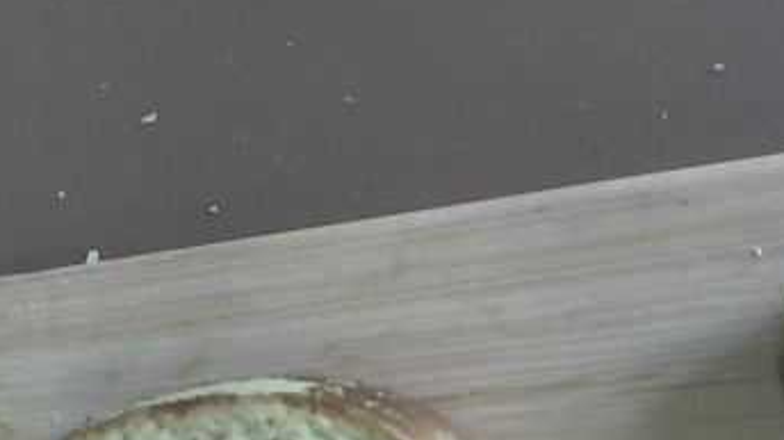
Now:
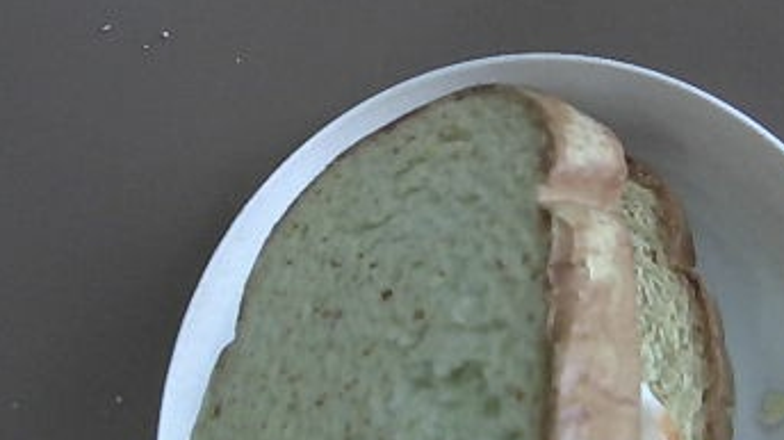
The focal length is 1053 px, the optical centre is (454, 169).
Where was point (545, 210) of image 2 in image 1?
moved
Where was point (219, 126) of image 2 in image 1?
out of view
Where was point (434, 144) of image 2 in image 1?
moved
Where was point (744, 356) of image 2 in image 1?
out of view
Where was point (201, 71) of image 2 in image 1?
out of view
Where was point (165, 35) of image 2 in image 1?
out of view
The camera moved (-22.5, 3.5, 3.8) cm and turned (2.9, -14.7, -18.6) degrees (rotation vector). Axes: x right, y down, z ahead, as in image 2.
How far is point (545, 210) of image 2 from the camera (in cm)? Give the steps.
Same point in image 1: it moved, so can't triangulate
Depth by eye: about 16.4 cm
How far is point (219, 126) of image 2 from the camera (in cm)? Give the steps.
Same point in image 1: out of view, so can't triangulate
Depth by eye: about 35.4 cm
